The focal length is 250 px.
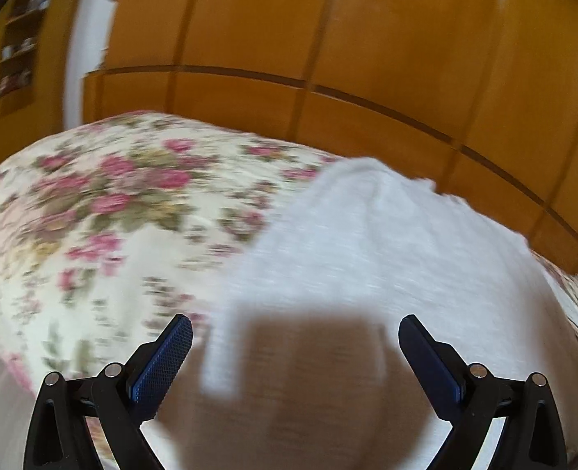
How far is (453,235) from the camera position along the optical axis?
30.5 centimetres

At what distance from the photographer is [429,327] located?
0.550 feet

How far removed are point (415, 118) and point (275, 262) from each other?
0.556 meters

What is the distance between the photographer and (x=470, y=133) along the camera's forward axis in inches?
19.46

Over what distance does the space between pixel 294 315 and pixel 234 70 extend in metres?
0.623

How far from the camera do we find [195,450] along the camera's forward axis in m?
0.080

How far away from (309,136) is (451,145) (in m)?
0.378

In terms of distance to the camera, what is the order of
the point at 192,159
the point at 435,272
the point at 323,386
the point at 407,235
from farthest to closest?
the point at 192,159, the point at 407,235, the point at 435,272, the point at 323,386

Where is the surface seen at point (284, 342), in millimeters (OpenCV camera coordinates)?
(-3, 62, 136)

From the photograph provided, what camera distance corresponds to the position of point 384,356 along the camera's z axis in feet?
0.468

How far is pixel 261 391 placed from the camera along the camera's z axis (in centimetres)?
11.1

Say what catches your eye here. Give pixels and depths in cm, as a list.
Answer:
- honey-coloured wooden panelled wardrobe [337,56]: 47.3 cm
- white ribbed knit sweater [378,253]: 23.7 cm

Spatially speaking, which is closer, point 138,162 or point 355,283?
point 355,283

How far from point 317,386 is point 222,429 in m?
0.057

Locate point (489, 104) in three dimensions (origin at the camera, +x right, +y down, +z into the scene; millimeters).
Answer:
(516, -350, 436)

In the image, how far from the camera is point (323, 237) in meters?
0.225

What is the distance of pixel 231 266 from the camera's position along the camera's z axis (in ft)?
0.581

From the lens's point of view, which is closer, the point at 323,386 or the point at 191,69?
the point at 323,386
